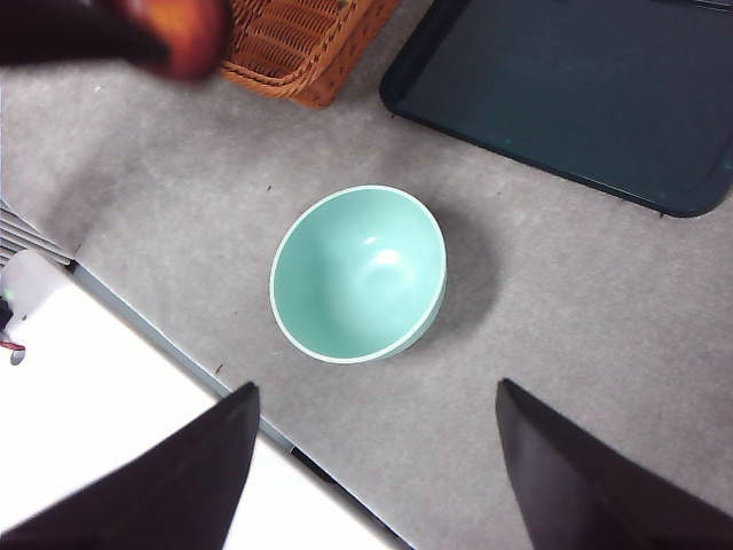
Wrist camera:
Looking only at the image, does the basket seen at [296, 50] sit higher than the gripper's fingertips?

Yes.

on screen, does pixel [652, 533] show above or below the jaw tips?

Below.

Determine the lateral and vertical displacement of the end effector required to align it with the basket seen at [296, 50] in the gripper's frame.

7.4 cm to the left and 9.1 cm up.

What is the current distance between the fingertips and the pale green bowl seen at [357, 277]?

Approximately 25.9 cm.

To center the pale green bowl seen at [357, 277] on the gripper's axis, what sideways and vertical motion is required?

1.3 cm to the left and 6.9 cm down.

